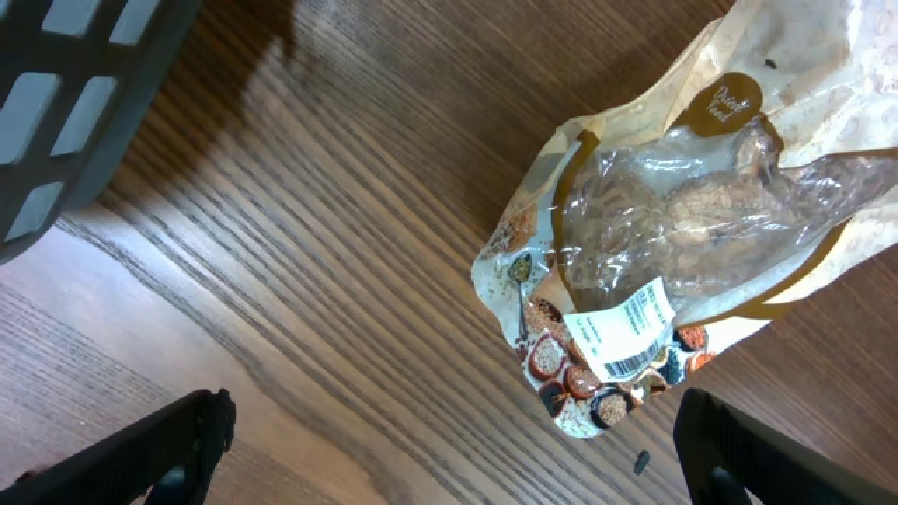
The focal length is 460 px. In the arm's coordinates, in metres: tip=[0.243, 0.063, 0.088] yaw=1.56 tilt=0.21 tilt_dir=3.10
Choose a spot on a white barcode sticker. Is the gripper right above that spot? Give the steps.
White barcode sticker: at (622, 334)
Going straight down, the gripper lands at: (448, 273)
Error right in the picture ≈ 0.067 m
Error up in the picture ≈ -0.016 m
Picture right, in the arm's axes = (cos(yaw), sin(yaw)) = (cos(1.56), sin(1.56)) = (0.011, 1.000)
Picture up, in the arm's axes = (-sin(yaw), cos(yaw)) = (-1.000, 0.011)
Move = error right * picture right + error up * picture up = 0.067 * (0.011, 1.000) + (-0.016) * (-1.000, 0.011) = (0.017, 0.067) m
New position = tip + move = (0.243, 0.063) + (0.017, 0.067) = (0.260, 0.130) m
Length of the move = sqrt(0.017^2 + 0.067^2) = 0.069 m
Lined up (within 0.02 m)? 0.069 >= 0.02, so no
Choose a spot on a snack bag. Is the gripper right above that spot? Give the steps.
Snack bag: at (706, 197)
Going straight down, the gripper lands at: (448, 273)
Error right in the picture ≈ 0.088 m
Error up in the picture ≈ 0.037 m
Picture right, in the arm's axes = (cos(yaw), sin(yaw)) = (cos(1.56), sin(1.56)) = (0.011, 1.000)
Picture up, in the arm's axes = (-sin(yaw), cos(yaw)) = (-1.000, 0.011)
Move = error right * picture right + error up * picture up = 0.088 * (0.011, 1.000) + 0.037 * (-1.000, 0.011) = (-0.036, 0.088) m
New position = tip + move = (0.243, 0.063) + (-0.036, 0.088) = (0.207, 0.151) m
Length of the move = sqrt((-0.036)^2 + 0.088^2) = 0.095 m
Lined up (within 0.02 m)? 0.095 >= 0.02, so no
